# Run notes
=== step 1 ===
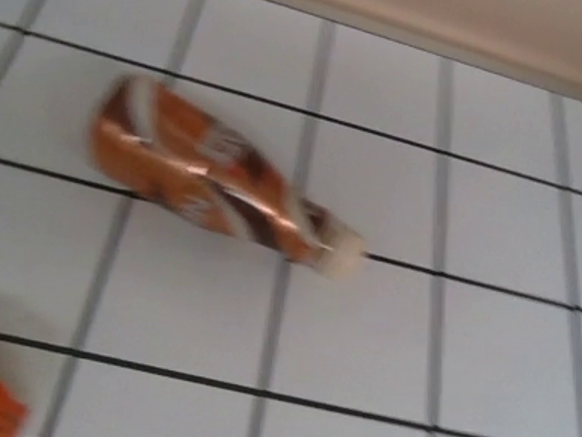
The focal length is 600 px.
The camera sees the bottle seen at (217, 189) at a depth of 32.1 centimetres.
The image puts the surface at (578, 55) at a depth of 51.0 centimetres.
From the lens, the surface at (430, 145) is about 43.7 centimetres away.
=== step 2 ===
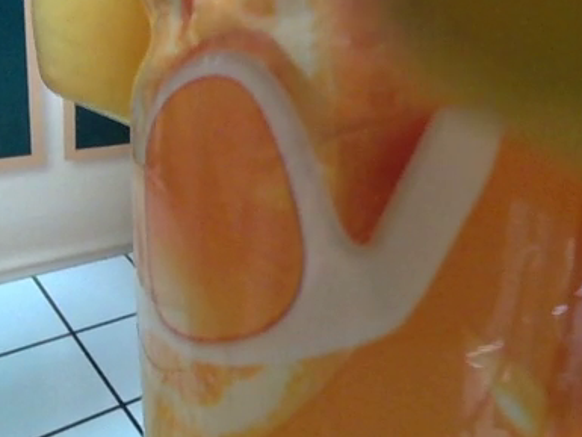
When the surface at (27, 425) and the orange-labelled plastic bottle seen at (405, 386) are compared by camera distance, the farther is the surface at (27, 425).
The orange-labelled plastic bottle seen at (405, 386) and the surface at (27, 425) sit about 47.6 centimetres from each other.
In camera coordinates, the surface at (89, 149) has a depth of 63.1 centimetres.
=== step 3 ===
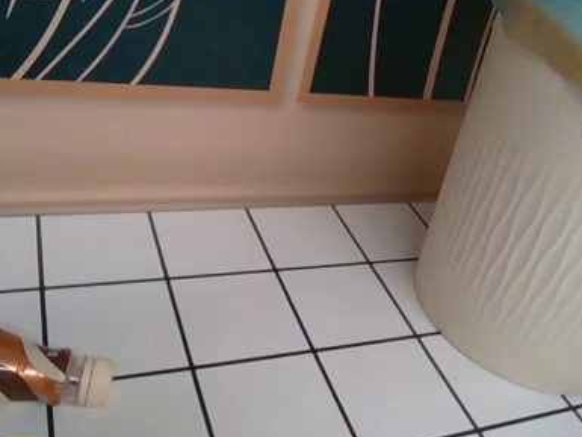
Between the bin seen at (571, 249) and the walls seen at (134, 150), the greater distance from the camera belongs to the walls.
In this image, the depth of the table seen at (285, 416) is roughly 42.3 centimetres.
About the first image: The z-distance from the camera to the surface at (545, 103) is 48.9 centimetres.
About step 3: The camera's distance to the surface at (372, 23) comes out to 59.7 centimetres.
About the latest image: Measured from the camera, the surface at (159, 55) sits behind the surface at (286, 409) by 11.7 centimetres.
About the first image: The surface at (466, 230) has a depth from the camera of 40.5 centimetres.
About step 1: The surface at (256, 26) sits 45.6 centimetres from the camera.
